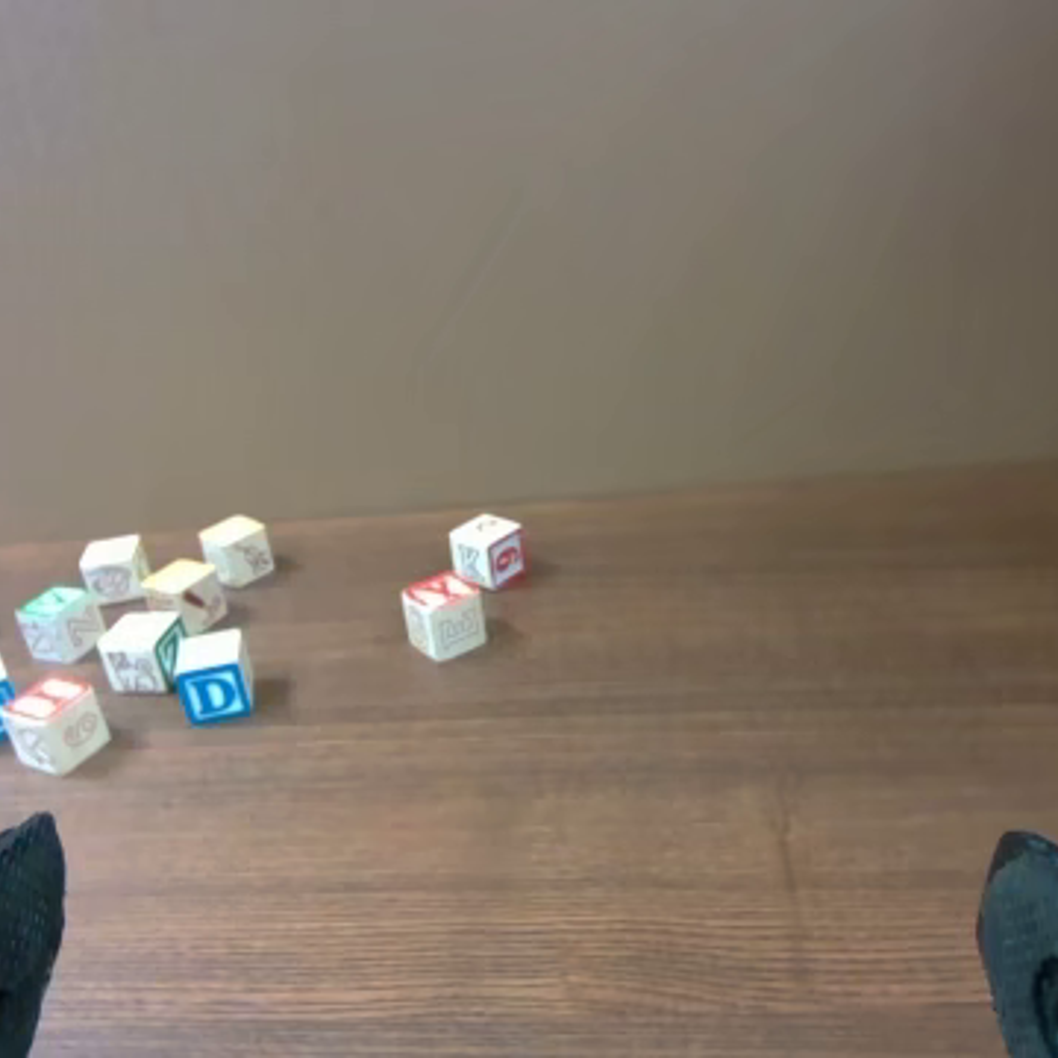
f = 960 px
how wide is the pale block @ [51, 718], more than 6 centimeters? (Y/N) N
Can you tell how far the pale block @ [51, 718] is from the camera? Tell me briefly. Looks like 41.4 centimeters.
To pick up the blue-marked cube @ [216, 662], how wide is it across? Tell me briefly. Best guess: 3.4 centimeters.
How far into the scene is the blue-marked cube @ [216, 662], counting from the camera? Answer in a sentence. The depth is 43.7 centimeters.
